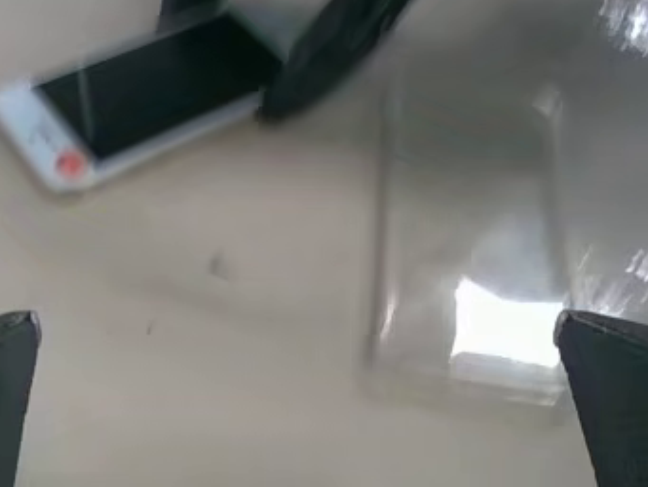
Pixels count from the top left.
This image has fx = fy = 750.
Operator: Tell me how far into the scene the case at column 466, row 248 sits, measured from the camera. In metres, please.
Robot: 0.239 metres.
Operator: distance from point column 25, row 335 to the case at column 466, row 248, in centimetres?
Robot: 16.8 centimetres.
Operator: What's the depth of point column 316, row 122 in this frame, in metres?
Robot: 0.266 metres.
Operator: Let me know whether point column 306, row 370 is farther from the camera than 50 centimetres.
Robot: No.
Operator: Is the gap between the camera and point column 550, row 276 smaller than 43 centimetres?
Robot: Yes.
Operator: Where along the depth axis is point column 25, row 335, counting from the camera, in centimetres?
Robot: 9.2 centimetres.
